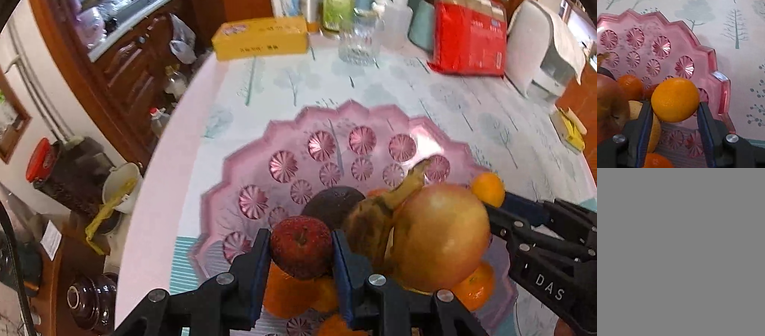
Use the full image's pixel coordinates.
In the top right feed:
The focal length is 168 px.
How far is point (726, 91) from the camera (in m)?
0.141
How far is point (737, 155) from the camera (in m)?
0.063
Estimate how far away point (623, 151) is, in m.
0.071
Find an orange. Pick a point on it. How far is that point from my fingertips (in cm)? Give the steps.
Where the fingertips would meet: at (676, 109), depth ≈ 12.9 cm
Orange: at (675, 98), depth ≈ 10.7 cm
Ahead = object depth − fingertip depth = 10.7 − 12.9 = -2.2 cm
Right of the fingertips ≈ -0.1 cm
Down from the fingertips ≈ -1.3 cm
Straight-line distance = √(ahead² + right² + down²) = √((-2.2)² + (-0.1)² + (-1.3)²) = 2.6 cm
